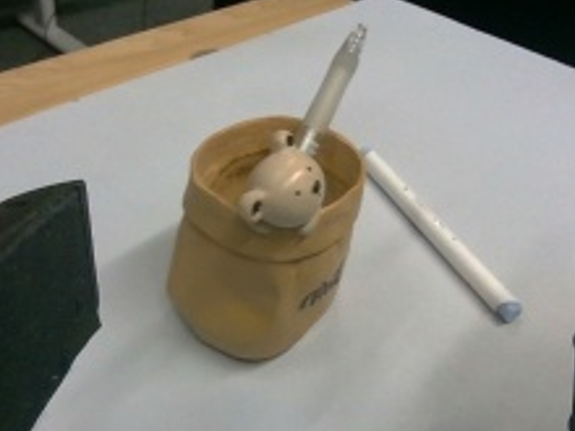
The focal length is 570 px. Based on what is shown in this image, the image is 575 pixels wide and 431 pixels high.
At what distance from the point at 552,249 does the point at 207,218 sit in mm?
222

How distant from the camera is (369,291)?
292 millimetres

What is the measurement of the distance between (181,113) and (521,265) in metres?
0.243

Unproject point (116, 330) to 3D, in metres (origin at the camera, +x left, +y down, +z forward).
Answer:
(0.075, 0.050, 0.257)

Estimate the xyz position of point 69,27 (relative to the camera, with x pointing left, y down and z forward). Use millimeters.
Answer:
(708, -613, 1845)

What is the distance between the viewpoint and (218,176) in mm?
250

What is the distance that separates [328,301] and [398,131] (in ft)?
0.634

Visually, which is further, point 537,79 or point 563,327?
point 537,79

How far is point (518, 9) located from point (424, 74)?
2.313 feet

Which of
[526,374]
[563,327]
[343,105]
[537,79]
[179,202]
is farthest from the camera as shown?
[537,79]

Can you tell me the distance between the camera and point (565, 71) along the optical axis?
533mm

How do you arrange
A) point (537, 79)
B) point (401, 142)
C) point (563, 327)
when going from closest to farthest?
point (563, 327)
point (401, 142)
point (537, 79)

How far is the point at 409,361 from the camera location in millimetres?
261

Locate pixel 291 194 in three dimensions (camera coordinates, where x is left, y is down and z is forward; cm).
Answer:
(-0.2, -0.7, 18.8)

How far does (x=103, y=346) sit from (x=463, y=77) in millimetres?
387

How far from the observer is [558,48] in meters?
1.028

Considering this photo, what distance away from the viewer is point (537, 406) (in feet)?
0.821

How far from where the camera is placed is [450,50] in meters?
0.537

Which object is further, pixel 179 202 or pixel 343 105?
pixel 343 105

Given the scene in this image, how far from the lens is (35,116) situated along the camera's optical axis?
373 mm

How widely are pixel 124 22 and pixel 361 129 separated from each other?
5.693 feet

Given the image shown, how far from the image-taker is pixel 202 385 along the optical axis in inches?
9.50

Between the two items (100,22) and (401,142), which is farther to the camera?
(100,22)
